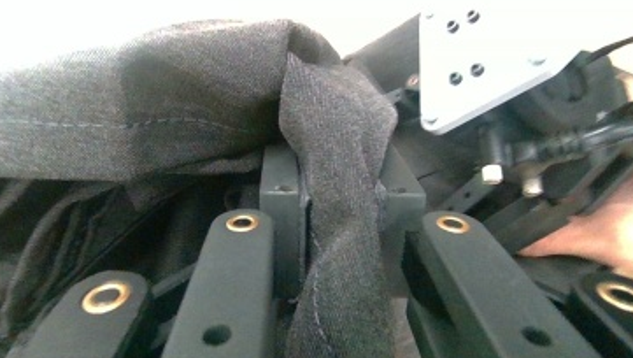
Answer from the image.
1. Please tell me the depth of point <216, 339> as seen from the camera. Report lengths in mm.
53 millimeters.
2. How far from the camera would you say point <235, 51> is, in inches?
3.5 inches.
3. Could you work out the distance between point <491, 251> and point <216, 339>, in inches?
2.0 inches.
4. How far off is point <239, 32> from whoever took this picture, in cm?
9.0 centimeters.
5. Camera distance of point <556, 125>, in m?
0.126 meters.
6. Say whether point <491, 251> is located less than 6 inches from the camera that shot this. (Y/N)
Y.
